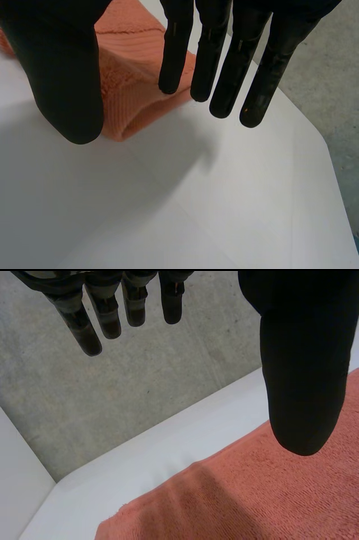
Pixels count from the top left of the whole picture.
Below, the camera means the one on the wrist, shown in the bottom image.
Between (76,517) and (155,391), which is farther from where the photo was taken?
(155,391)

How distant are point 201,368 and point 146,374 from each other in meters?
0.171

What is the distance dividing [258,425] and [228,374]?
0.365 metres

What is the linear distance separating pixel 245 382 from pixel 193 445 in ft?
1.034

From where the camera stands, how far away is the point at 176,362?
66.4 cm

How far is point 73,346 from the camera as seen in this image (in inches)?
23.49

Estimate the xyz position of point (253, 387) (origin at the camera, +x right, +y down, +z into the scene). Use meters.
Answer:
(0.189, -0.052, 0.568)

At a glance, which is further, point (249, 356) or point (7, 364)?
point (249, 356)

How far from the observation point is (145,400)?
2.163ft

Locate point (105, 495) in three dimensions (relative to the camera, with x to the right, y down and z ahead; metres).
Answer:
(-0.135, 0.161, 0.399)

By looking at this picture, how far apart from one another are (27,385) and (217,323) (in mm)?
569

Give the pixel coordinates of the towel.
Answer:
(268, 495)

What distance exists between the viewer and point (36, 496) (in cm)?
51.2

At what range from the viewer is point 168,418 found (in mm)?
681

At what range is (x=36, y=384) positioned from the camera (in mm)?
590

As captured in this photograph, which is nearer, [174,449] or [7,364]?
[174,449]

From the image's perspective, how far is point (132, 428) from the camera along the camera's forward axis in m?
0.663

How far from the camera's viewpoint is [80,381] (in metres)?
0.613
